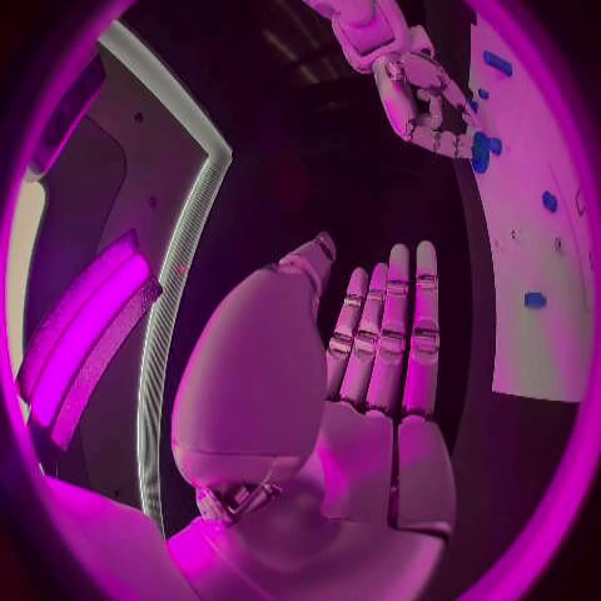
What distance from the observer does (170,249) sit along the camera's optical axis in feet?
4.12

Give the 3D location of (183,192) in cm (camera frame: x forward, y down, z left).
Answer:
(130.9, -86.1, 118.6)

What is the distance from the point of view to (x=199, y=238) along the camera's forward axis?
4.692ft

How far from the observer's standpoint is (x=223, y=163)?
156.7 cm

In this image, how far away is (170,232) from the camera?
1252 millimetres

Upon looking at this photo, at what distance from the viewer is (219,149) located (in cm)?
150.7

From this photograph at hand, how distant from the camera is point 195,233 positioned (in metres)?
1.41

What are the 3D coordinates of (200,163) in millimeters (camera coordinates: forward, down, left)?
(1420, -1192, 1107)

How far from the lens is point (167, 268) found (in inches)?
48.75

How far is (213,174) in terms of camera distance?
4.915ft

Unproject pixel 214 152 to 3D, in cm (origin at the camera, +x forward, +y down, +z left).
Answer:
(148.9, -134.3, 99.7)

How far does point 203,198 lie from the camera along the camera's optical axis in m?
1.44
